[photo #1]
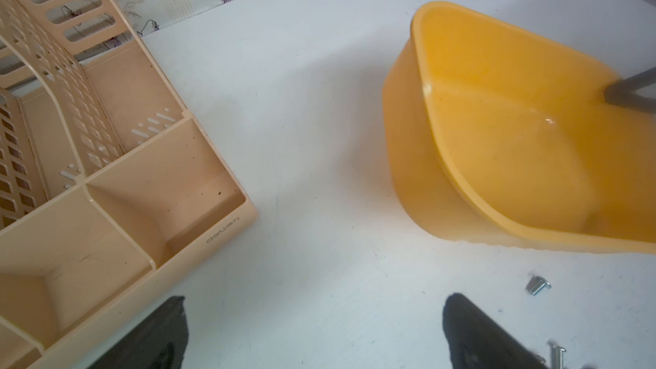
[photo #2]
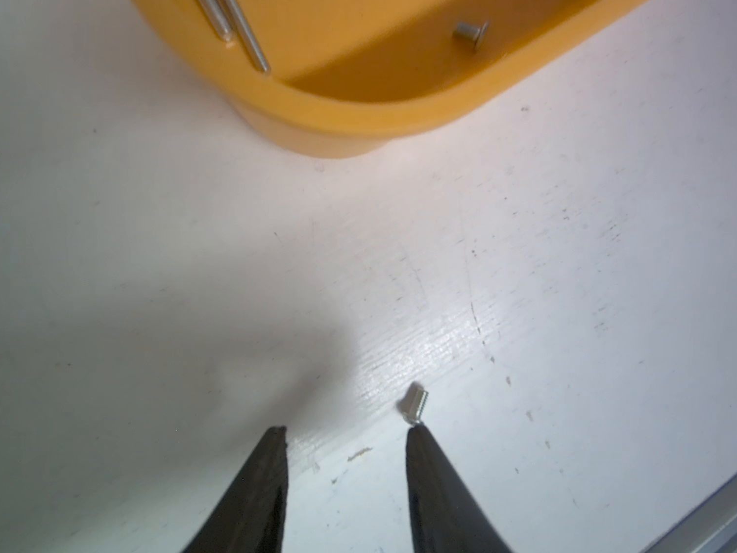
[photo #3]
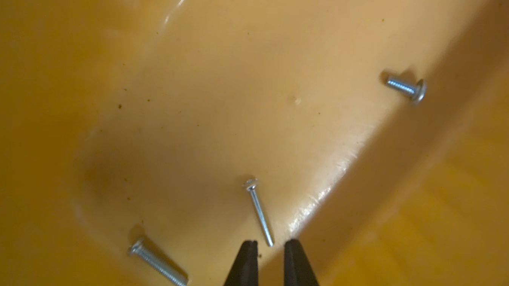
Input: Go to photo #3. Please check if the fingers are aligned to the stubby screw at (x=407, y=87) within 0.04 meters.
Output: no
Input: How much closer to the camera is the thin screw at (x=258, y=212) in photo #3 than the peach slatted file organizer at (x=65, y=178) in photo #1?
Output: 0.158 meters
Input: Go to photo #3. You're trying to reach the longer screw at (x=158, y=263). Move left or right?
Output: left
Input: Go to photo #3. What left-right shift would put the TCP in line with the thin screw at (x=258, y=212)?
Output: left: 0.008 meters
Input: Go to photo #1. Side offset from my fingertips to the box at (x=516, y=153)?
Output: right: 0.207 meters
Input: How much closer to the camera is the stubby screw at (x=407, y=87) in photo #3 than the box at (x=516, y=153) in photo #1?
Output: 0.159 meters
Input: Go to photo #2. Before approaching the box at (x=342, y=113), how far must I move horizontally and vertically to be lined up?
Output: left: 0.002 meters, up: 0.082 meters
